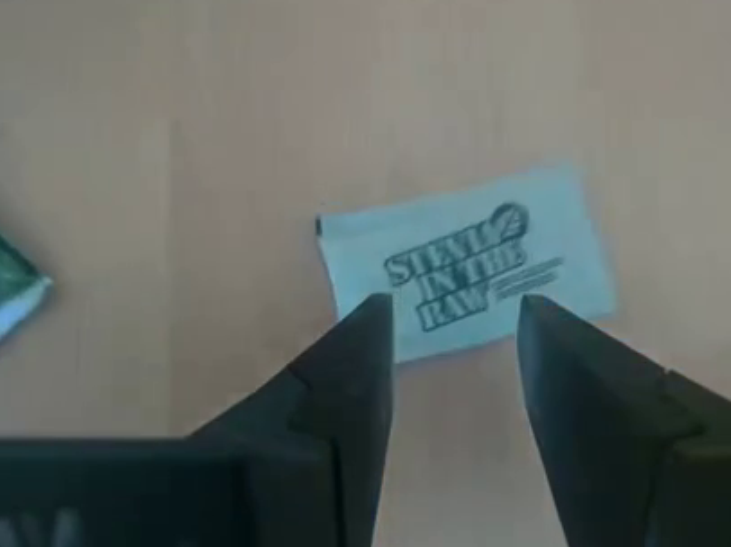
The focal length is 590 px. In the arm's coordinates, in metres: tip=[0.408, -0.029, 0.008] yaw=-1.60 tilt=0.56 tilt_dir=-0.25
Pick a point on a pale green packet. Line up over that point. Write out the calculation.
Pale green packet: at (467, 265)
Going straight down, the gripper lands at: (443, 339)
Error right in the image ≈ 0.005 m
Error up in the image ≈ 0.015 m
Image right, in the arm's axes = (cos(yaw), sin(yaw)) = (cos(-1.60), sin(-1.60)) = (-0.029, -1.000)
Image up, in the arm's axes = (-sin(yaw), cos(yaw)) = (1.000, -0.029)
Move = error right * image right + error up * image up = 0.005 * (-0.029, -1.000) + 0.015 * (1.000, -0.029) = (0.015, -0.005) m
Target = tip + move = (0.408, -0.029) + (0.015, -0.005) = (0.423, -0.034) m
Length of the move = sqrt(0.015^2 + (-0.005)^2) = 0.016 m
Lined up before the move (within 0.02 m)? 0.016 < 0.02, so yes
